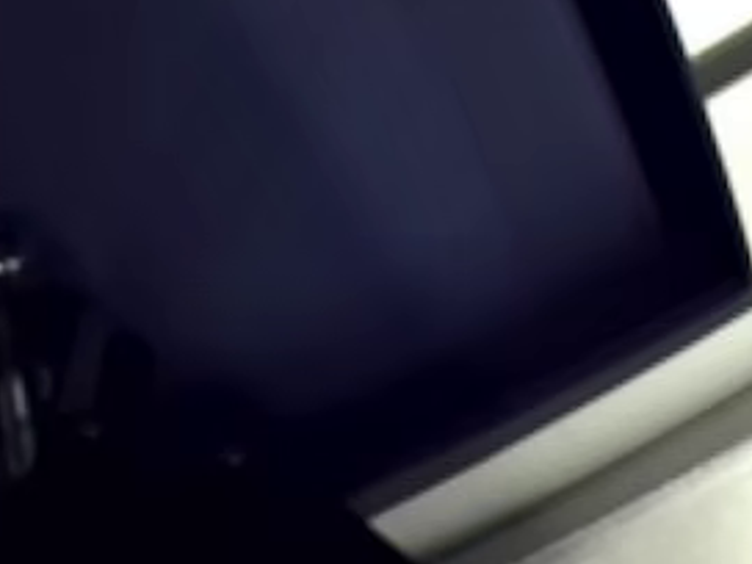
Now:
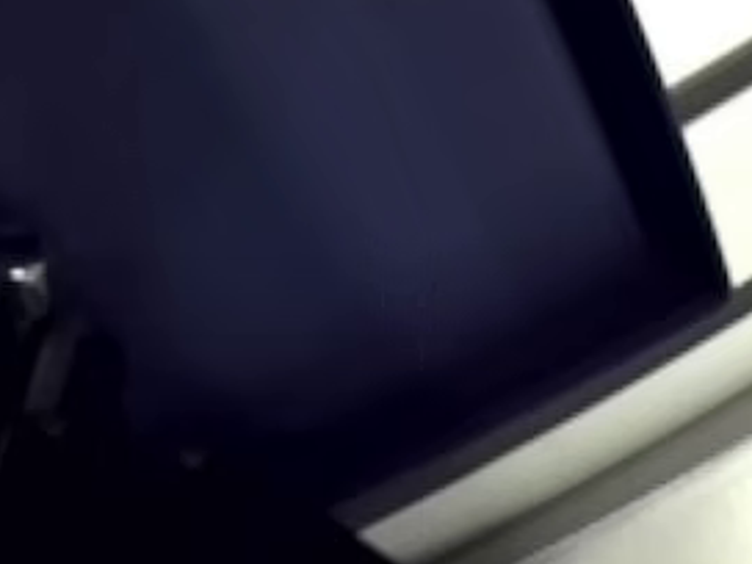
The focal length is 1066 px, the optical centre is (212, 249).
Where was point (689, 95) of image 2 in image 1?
[708, 69]
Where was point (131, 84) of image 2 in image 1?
[116, 53]
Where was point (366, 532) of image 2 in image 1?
[375, 521]
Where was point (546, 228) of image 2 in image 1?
[559, 207]
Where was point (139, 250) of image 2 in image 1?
[126, 231]
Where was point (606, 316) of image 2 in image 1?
[623, 301]
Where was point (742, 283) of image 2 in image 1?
out of view
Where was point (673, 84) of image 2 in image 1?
[693, 55]
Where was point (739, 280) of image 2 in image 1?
out of view
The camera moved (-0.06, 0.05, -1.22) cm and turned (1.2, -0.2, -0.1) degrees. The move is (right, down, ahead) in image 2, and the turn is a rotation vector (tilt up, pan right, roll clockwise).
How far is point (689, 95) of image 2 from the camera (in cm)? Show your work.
Same point in image 1: (708, 69)
Lens distortion: too large to triangulate
Depth ≈ 18.9 cm
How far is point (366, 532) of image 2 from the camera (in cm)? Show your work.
Same point in image 1: (375, 521)
Lens distortion: too large to triangulate
Depth ≈ 23.3 cm
